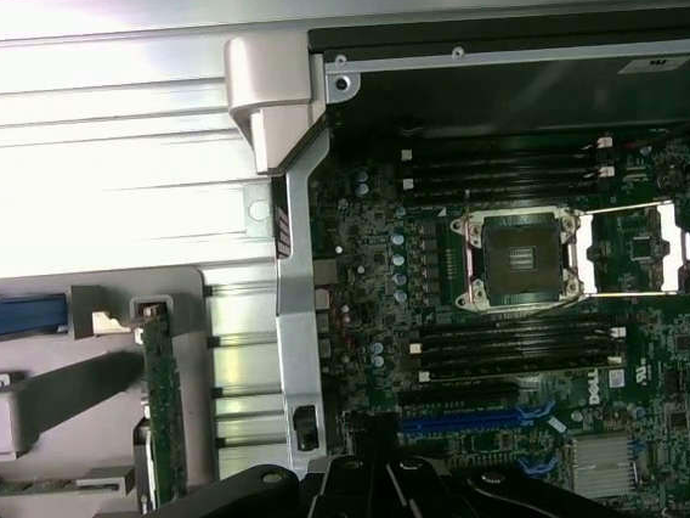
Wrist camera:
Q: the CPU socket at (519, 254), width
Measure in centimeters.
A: 8.1
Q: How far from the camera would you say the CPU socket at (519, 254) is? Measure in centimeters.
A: 35.1
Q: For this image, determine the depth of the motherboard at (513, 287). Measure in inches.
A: 13.8
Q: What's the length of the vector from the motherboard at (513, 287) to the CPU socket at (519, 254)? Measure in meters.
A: 0.025
